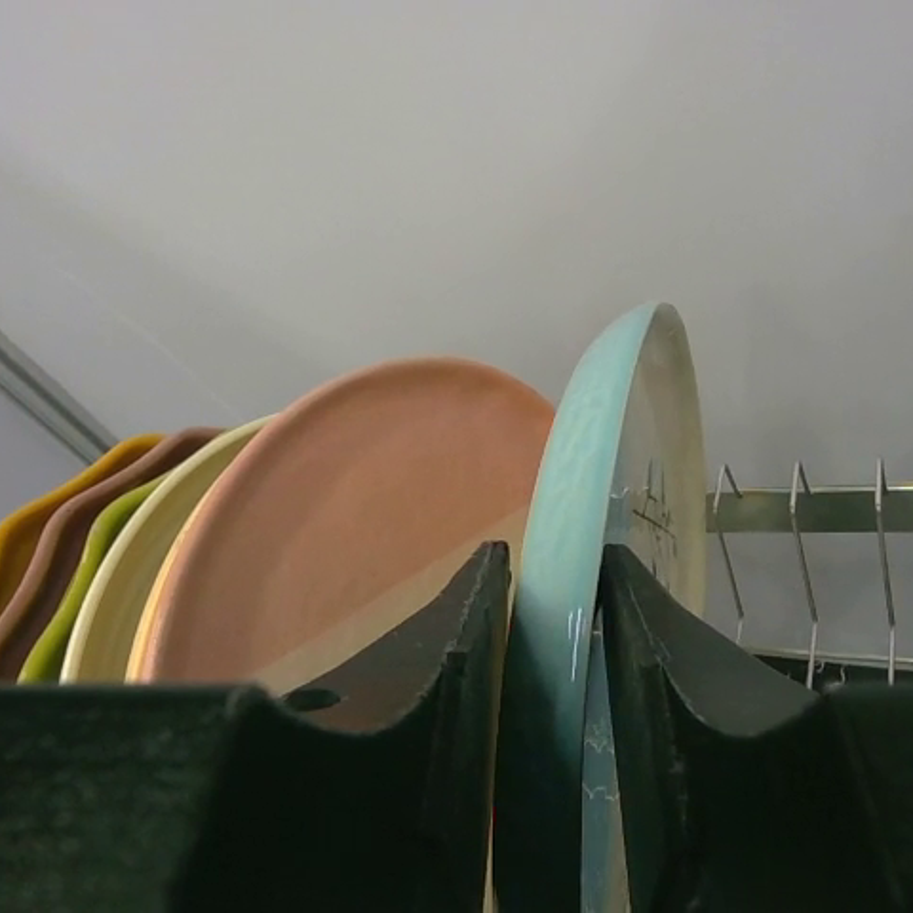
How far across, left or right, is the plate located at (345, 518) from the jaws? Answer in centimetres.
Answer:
5.5 cm left.
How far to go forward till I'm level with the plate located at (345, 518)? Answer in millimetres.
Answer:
Around 35 mm to go.
